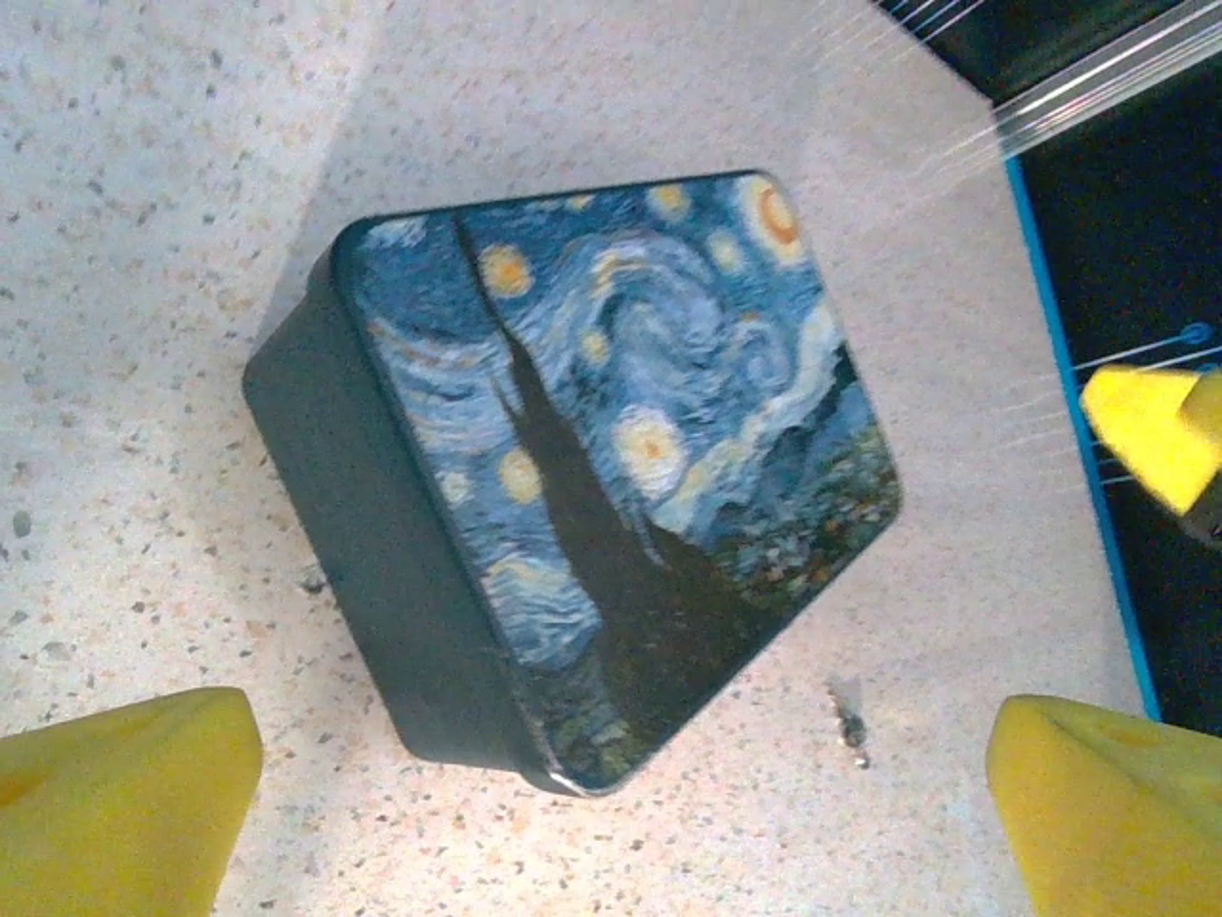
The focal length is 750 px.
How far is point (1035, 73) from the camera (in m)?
0.69
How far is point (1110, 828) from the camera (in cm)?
7.2
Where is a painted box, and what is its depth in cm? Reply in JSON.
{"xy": [579, 449], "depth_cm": 16.9}
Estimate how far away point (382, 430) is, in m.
0.15
